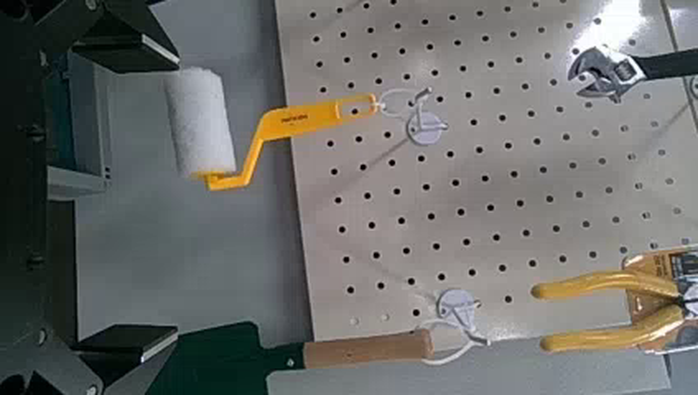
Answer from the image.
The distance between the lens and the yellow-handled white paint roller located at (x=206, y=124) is 25.6 cm.
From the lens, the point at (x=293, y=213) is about 38.0 cm away.
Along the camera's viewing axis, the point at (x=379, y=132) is 35.5 cm out.
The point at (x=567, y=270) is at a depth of 32.8 cm.
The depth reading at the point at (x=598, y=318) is 32.0 cm.
